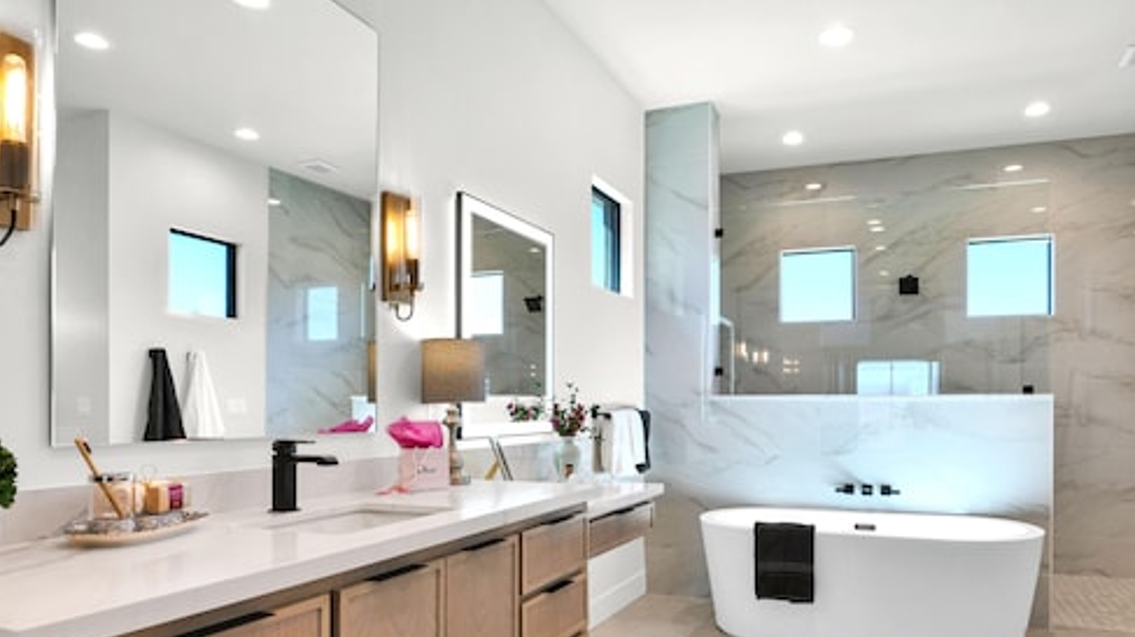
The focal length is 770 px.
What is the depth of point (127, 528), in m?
1.596
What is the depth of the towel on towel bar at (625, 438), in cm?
414.1
